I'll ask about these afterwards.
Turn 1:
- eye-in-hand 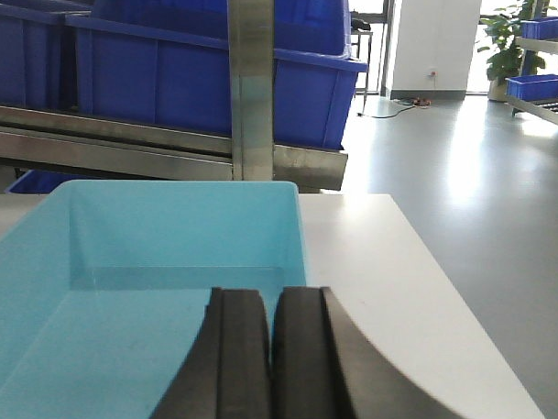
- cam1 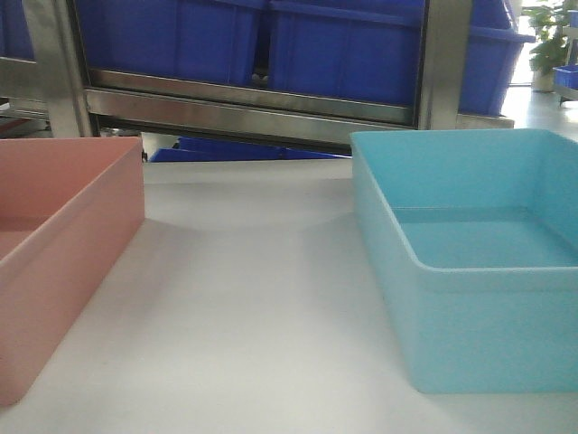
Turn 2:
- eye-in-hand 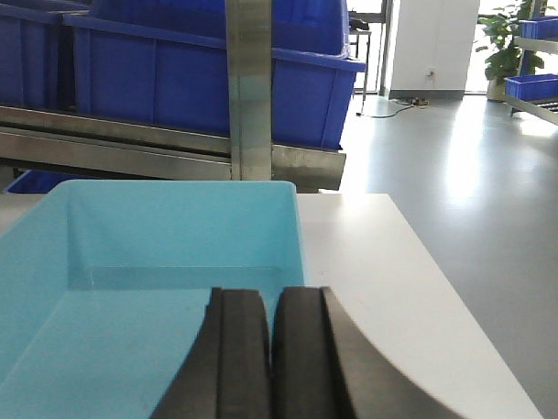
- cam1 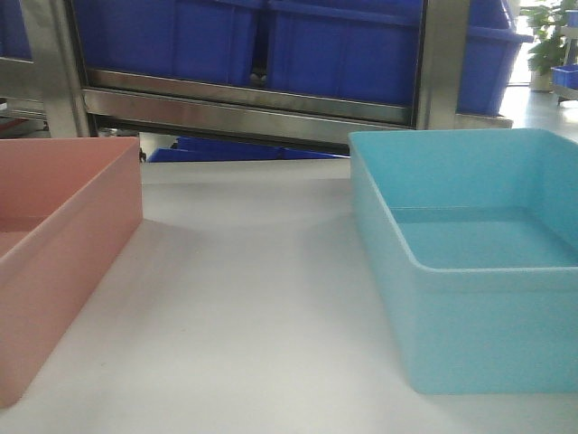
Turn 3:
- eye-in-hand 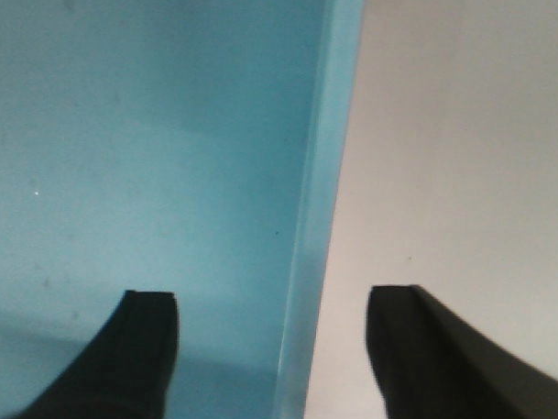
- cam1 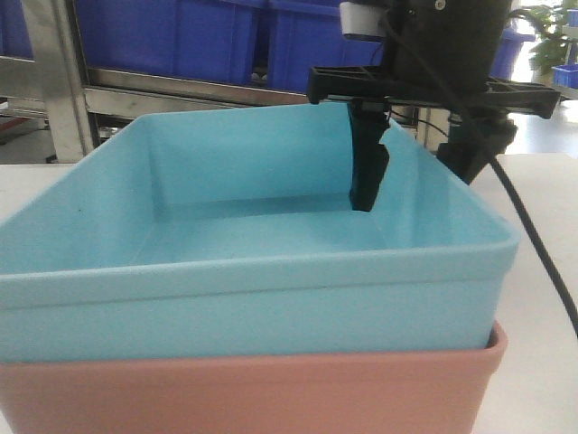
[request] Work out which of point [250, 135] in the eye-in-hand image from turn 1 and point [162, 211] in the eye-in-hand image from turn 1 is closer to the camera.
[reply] Measured from the camera, the closer of point [250, 135] in the eye-in-hand image from turn 1 and point [162, 211] in the eye-in-hand image from turn 1 is point [162, 211] in the eye-in-hand image from turn 1.
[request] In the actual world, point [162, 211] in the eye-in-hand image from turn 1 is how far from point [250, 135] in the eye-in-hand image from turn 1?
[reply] Point [162, 211] in the eye-in-hand image from turn 1 and point [250, 135] in the eye-in-hand image from turn 1 sit about 0.266 m from each other.
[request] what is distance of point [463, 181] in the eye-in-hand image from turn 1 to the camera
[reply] Point [463, 181] in the eye-in-hand image from turn 1 lies at roughly 2.688 m from the camera.
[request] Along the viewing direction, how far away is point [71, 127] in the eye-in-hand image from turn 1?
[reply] Along the camera's viewing axis, point [71, 127] in the eye-in-hand image from turn 1 is 0.760 m out.
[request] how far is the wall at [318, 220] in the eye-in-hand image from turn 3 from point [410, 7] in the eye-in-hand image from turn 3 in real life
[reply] The segment joining point [410, 7] in the eye-in-hand image from turn 3 and the wall at [318, 220] in the eye-in-hand image from turn 3 has a length of 0.113 m.
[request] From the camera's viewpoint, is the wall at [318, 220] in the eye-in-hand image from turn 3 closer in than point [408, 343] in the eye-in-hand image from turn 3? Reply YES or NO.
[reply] NO
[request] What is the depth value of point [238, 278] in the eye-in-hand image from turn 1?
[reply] By my estimate, point [238, 278] in the eye-in-hand image from turn 1 is 0.508 m from the camera.
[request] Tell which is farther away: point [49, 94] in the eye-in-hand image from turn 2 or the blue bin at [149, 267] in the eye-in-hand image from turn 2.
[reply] Of the two, point [49, 94] in the eye-in-hand image from turn 2 and the blue bin at [149, 267] in the eye-in-hand image from turn 2, the farther is point [49, 94] in the eye-in-hand image from turn 2.
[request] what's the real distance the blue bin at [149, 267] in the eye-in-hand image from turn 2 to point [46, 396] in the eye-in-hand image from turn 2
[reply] In the real scene, the blue bin at [149, 267] in the eye-in-hand image from turn 2 and point [46, 396] in the eye-in-hand image from turn 2 are separated by 0.187 m, point to point.
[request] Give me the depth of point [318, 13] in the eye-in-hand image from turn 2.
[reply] Seen from the camera, point [318, 13] in the eye-in-hand image from turn 2 lies at a depth of 0.906 m.
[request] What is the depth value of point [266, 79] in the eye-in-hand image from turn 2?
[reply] The distance from the camera to point [266, 79] in the eye-in-hand image from turn 2 is 0.681 m.
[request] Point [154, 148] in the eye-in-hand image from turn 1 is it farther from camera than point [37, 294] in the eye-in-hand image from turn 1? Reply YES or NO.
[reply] YES
